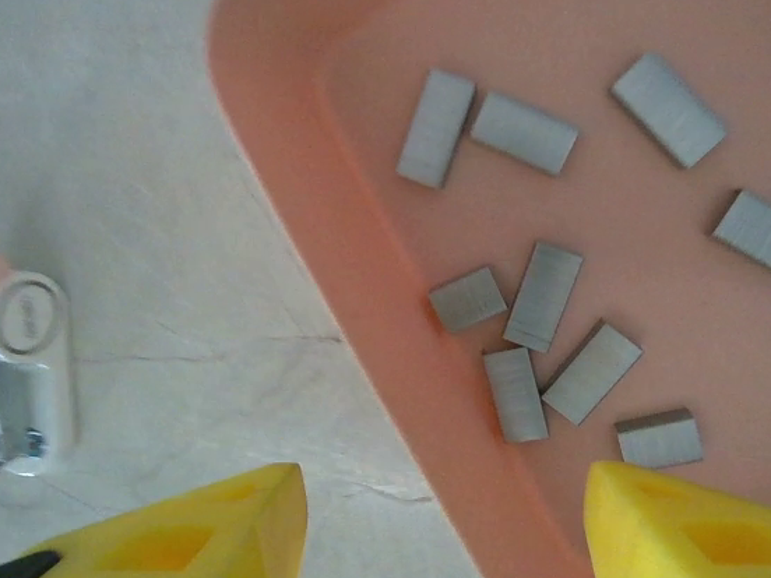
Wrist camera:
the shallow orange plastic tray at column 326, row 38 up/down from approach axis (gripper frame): 6.8 centimetres up.
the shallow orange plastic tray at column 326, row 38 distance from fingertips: 11.0 centimetres.
